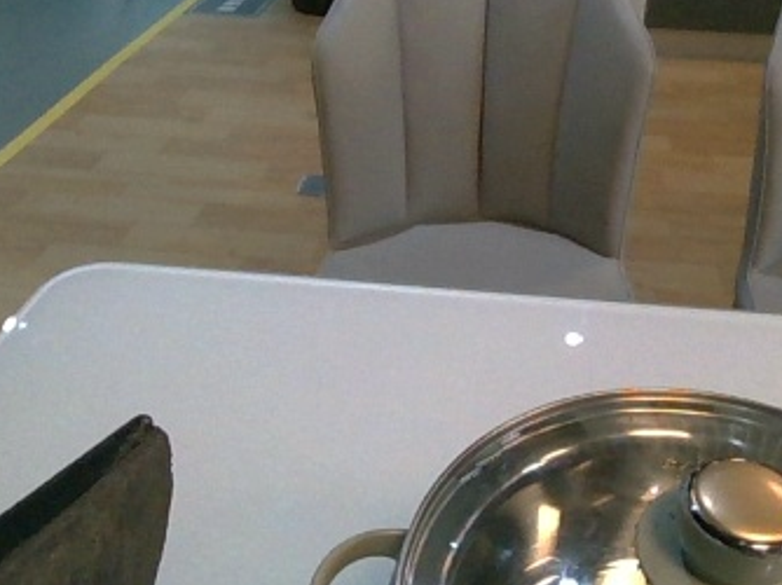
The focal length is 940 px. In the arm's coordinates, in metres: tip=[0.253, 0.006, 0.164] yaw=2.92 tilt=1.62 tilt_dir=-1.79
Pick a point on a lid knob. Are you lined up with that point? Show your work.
Lid knob: pixel (748, 520)
Where the gripper would land if lowered straight down: below the image
Offset right in the image ≈ 0.089 m
Offset up in the image ≈ 0.152 m
Image right, in the arm's axes = (cos(yaw), sin(yaw)) = (cos(2.92), sin(2.92)) = (-0.976, 0.220)
Image up, in the arm's axes = (-sin(yaw), cos(yaw)) = (-0.220, -0.976)
Move = offset right × image right + offset up × image up = 0.089 × (-0.976, 0.220) + 0.152 × (-0.220, -0.976) = (-0.120, -0.129) m
Goal = tip + move = (0.253, 0.006) + (-0.120, -0.129) = (0.133, -0.123) m
Distance to move = √((-0.120)² + (-0.129)²) = 0.176 m
Lined up (within 0.02 m)? 0.176 ≥ 0.02, so no
